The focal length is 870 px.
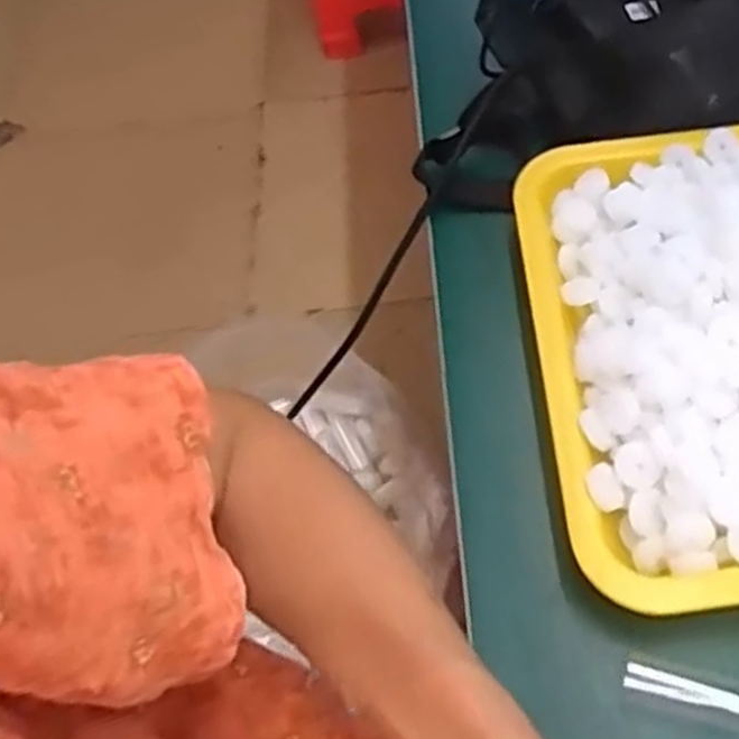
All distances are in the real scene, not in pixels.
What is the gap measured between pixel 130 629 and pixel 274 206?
4.329 ft

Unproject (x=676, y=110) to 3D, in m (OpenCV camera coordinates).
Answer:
(0.176, -0.149, 0.464)

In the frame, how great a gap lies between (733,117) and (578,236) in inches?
4.63

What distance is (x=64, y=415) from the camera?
308 millimetres

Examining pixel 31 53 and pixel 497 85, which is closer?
pixel 497 85

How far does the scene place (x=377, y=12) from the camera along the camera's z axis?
1624mm

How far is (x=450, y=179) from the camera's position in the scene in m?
0.517

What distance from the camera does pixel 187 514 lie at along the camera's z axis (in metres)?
0.343

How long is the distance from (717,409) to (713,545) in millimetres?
58

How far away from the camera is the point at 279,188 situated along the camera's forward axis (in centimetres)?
159.5

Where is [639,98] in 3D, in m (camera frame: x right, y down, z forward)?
(0.155, -0.156, 0.468)

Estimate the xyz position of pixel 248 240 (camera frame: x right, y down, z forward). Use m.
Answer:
(-0.205, -0.234, 1.571)

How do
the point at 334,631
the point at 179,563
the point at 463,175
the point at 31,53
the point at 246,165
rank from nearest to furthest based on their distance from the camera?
1. the point at 179,563
2. the point at 334,631
3. the point at 463,175
4. the point at 246,165
5. the point at 31,53

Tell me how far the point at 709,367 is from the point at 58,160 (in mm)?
1574

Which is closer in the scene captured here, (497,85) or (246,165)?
(497,85)

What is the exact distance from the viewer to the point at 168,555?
1.067 feet

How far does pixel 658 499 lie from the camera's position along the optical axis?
37.9cm

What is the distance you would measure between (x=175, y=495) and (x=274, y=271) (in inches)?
47.89

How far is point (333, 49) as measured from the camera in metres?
1.750

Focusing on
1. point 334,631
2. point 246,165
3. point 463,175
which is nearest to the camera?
point 334,631

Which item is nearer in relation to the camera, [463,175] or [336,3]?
[463,175]

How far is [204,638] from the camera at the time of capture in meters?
0.337

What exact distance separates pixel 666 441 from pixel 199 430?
0.196m
